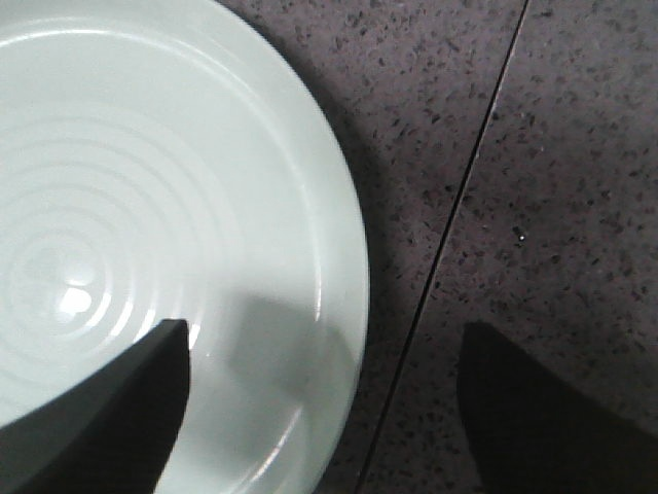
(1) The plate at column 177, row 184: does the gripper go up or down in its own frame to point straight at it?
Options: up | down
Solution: up
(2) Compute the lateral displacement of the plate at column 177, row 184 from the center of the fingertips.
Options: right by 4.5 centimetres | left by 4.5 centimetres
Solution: left by 4.5 centimetres
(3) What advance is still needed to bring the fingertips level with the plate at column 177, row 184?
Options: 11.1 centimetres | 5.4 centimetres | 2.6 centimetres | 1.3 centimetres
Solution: 5.4 centimetres
